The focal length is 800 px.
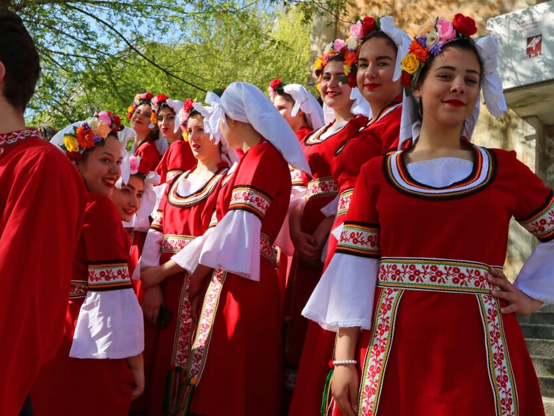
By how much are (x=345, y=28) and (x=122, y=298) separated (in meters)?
9.17

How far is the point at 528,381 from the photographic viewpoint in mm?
2683

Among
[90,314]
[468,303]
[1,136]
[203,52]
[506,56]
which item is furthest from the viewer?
[203,52]

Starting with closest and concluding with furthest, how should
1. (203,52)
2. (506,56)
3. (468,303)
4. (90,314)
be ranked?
(468,303) < (90,314) < (506,56) < (203,52)

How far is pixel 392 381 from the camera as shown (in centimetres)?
263

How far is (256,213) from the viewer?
4.00 m

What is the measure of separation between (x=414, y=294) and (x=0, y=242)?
136 cm

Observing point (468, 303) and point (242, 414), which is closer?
point (468, 303)

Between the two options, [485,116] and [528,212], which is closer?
[528,212]

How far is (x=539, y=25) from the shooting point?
369 inches

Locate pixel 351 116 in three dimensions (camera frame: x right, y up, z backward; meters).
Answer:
(0.43, 0.53, -4.68)

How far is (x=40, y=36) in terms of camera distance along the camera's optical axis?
38.7ft

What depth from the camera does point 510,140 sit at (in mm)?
10376

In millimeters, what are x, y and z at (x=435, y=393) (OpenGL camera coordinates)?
(500, -586, -2550)

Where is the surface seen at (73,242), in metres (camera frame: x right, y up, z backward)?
(-0.54, -0.09, -2.11)

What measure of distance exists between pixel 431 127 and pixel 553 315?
18.8 ft

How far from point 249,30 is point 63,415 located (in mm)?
10015

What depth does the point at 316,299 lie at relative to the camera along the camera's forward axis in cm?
283

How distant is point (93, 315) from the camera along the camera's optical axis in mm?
3767

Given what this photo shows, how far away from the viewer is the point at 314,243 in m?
4.12

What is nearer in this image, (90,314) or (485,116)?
(90,314)

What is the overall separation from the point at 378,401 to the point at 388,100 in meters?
1.86

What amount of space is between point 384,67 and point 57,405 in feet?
7.52
